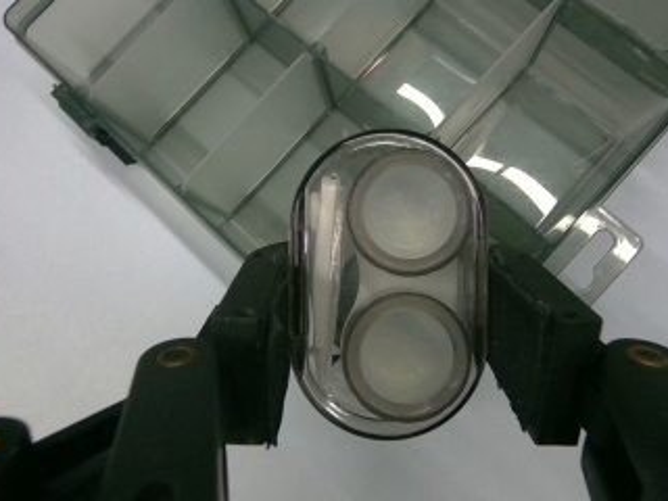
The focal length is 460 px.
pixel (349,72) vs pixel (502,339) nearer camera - Pixel (502,339)
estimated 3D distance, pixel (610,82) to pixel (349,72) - 10.1 cm
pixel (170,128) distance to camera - 19.6 cm
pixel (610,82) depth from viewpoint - 17.1 cm
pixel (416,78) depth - 18.5 cm
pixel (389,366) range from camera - 7.9 cm
